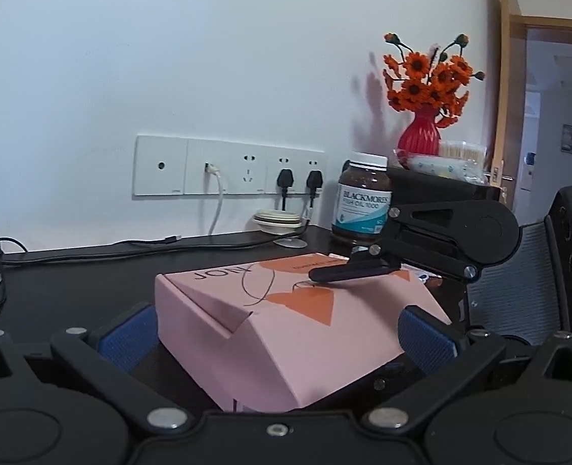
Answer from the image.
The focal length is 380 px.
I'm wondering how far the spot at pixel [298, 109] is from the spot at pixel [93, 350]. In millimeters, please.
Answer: ~701 millimeters
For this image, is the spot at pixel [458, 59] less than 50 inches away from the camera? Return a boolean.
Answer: True
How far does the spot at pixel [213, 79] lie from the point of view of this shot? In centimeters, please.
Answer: ~57.9 centimeters
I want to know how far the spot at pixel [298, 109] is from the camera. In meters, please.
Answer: ~0.726 meters
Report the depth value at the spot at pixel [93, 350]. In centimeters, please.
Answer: ~8.5 centimeters
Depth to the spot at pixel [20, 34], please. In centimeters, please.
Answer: ~34.8 centimeters
